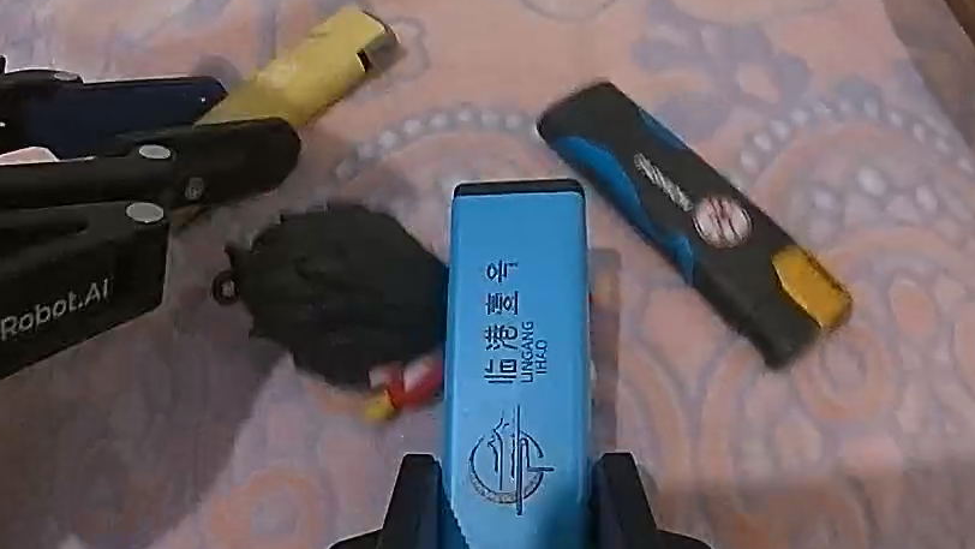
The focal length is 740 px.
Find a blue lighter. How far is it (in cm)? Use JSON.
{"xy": [519, 387], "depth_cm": 11.7}
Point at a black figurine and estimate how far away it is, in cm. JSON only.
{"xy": [339, 297], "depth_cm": 13.0}
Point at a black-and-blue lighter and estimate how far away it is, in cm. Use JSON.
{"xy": [692, 240], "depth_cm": 14.3}
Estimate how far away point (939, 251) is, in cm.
14.3
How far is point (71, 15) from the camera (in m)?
0.230
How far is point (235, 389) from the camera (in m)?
0.147
